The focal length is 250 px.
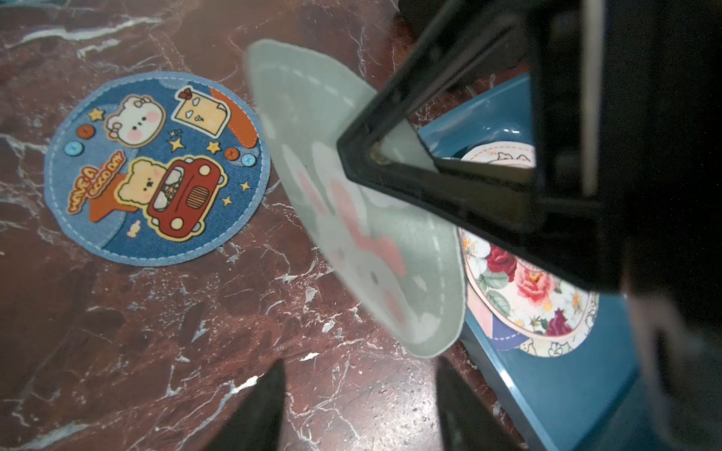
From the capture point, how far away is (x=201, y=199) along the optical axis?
9.17 inches

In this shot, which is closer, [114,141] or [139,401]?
[139,401]

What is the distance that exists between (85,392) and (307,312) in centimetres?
16.5

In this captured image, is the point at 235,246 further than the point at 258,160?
No

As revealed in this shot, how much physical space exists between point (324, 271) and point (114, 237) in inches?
6.99

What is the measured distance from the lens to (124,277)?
0.21 metres

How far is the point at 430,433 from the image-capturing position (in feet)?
0.74

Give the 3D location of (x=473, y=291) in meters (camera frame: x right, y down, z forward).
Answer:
(0.106, 0.059, 0.236)

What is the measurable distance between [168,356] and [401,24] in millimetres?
430

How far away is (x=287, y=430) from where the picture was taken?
0.20 metres

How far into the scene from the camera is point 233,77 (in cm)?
27.1

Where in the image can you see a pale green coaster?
(351, 218)

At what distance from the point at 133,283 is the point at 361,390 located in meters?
0.21

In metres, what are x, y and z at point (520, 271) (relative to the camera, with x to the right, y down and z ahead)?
(0.158, 0.043, 0.248)

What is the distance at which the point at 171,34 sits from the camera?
269mm

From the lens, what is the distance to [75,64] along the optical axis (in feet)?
0.79

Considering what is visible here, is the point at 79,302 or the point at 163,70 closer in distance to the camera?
the point at 79,302

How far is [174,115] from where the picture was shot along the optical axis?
246 mm
